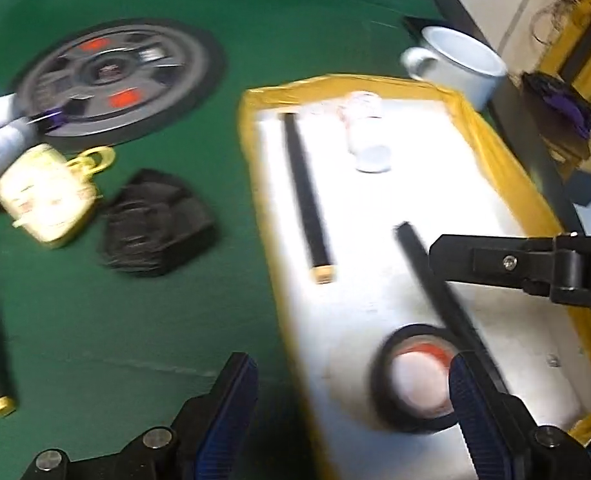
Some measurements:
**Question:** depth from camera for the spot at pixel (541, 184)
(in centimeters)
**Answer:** ~31.5 cm

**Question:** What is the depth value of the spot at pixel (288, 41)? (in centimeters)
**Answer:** ~38.8 cm

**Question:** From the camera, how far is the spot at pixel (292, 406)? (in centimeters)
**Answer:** ~18.9 cm

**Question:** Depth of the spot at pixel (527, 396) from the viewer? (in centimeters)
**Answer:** ~19.5 cm

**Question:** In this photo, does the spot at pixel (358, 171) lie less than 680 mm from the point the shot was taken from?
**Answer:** yes

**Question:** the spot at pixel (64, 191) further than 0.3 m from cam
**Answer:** no

